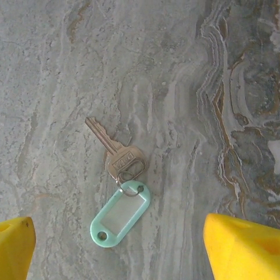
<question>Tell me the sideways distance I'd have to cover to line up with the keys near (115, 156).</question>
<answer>2 millimeters to the left, more or less.</answer>
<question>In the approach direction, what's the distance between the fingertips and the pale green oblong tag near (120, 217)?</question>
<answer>Roughly 43 millimeters ahead of the tips.</answer>
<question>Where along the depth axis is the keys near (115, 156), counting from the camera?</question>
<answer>154 millimeters from the camera.</answer>
